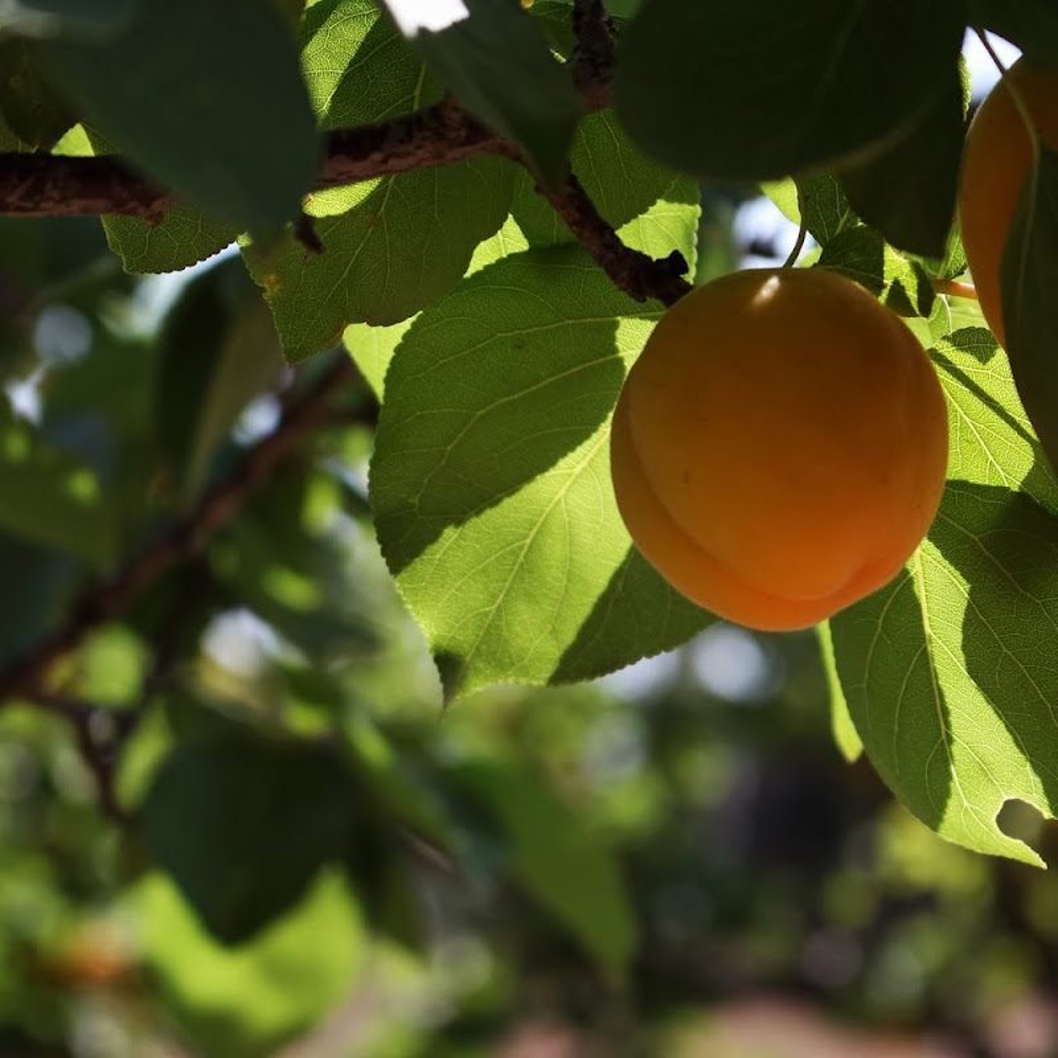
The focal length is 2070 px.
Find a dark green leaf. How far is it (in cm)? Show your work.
Location: (381, 250)
Endpoints: (273, 314), (513, 173)
Span in the image = sqrt((513 - 273)^2 + (314 - 173)^2) = 278 px
True span ≈ 4.0 cm
Distance from the camera = focal length * true span / span in the image = 2070 * 4.0 / 278 = 29.8 cm
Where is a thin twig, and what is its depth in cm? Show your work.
Location: (615, 251)
Endpoints: (538, 188), (679, 299)
Span in the image = sqrt((679 - 538)^2 + (299 - 188)^2) = 179 px
True span ≈ 2.4 cm
Distance from the camera = focal length * true span / span in the image = 2070 * 2.4 / 179 = 27.8 cm
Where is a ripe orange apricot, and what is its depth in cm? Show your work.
Location: (780, 446)
Endpoints: (751, 626), (807, 269)
Span in the image = sqrt((807 - 751)^2 + (626 - 269)^2) = 361 px
True span ≈ 4.4 cm
Distance from the camera = focal length * true span / span in the image = 2070 * 4.4 / 361 = 25.2 cm
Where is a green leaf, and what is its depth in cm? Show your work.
Location: (519, 476)
Endpoints: (507, 258), (530, 679)
Span in the image = sqrt((530 - 507)^2 + (679 - 258)^2) = 422 px
True span ≈ 6.4 cm
Distance from the camera = focal length * true span / span in the image = 2070 * 6.4 / 422 = 31.4 cm
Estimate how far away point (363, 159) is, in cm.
25.8
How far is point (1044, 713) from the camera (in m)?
0.301
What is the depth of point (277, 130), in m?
0.202
